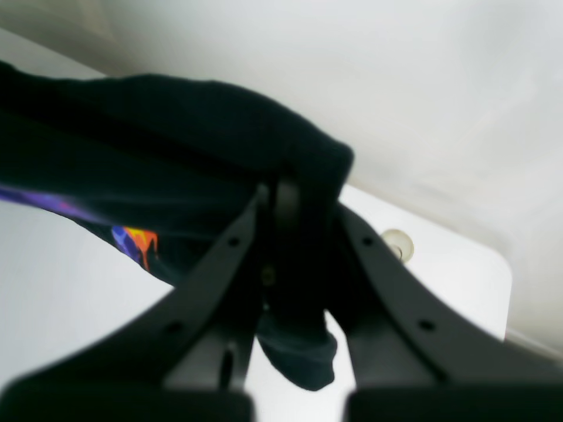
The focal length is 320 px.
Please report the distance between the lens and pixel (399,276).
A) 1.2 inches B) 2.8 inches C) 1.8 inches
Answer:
B)
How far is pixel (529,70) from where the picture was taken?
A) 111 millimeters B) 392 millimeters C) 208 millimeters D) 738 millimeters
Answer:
B)
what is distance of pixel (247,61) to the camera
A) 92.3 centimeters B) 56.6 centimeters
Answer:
B)
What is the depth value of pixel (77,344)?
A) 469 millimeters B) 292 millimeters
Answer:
A)
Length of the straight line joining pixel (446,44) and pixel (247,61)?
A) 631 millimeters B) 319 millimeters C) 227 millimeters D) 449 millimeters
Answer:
B)
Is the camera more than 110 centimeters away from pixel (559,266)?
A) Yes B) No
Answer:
B)
